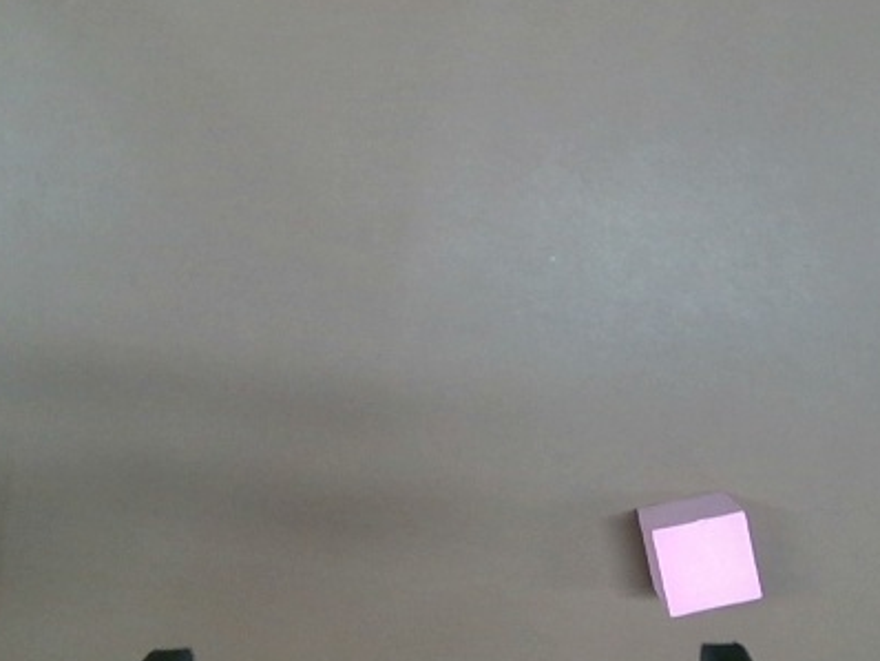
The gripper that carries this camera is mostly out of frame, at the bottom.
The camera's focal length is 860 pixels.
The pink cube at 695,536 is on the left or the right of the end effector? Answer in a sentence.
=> In the photo, the pink cube at 695,536 is found to the right of the gripper.
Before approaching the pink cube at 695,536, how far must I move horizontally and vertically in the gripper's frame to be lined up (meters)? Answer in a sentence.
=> Aligning the claw with the pink cube at 695,536 in the gripper's frame takes 0.13 m to the right and 0.11 m down.
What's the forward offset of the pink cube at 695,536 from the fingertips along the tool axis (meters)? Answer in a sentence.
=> Along where the gripper points, the separation between its tips and the pink cube at 695,536 is 0.37 m.
